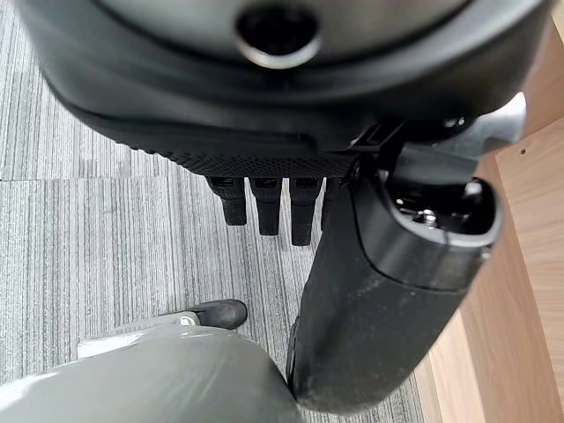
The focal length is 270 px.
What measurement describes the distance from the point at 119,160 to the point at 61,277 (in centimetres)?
25.0

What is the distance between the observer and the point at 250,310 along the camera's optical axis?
1.789 feet

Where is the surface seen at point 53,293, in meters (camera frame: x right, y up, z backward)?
(-0.447, -0.131, -0.489)

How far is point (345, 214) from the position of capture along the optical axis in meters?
0.064

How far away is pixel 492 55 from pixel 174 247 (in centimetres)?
58.3

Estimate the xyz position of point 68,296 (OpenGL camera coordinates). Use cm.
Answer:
(-42.2, -13.8, -49.4)

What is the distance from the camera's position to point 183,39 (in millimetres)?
42

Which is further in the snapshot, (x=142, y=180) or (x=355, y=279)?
(x=142, y=180)

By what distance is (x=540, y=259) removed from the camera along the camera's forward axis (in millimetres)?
477

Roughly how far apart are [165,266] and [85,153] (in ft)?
0.943

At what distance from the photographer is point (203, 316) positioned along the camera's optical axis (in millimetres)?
505

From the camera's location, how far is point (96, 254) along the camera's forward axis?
1.699 feet

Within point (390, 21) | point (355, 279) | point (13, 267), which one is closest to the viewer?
point (390, 21)

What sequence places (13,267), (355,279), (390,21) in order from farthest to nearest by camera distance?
(13,267) → (355,279) → (390,21)

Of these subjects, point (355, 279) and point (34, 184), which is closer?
point (355, 279)

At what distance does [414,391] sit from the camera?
0.564 metres

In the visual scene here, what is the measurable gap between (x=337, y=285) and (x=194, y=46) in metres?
0.058

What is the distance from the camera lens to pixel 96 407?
109mm

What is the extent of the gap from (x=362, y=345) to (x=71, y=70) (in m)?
0.087

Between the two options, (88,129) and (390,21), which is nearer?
(390,21)

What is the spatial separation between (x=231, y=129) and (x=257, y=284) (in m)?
0.530

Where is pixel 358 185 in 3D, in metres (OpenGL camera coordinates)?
(0.014, 0.008, -0.060)

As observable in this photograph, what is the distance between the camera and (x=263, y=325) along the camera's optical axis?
543 mm
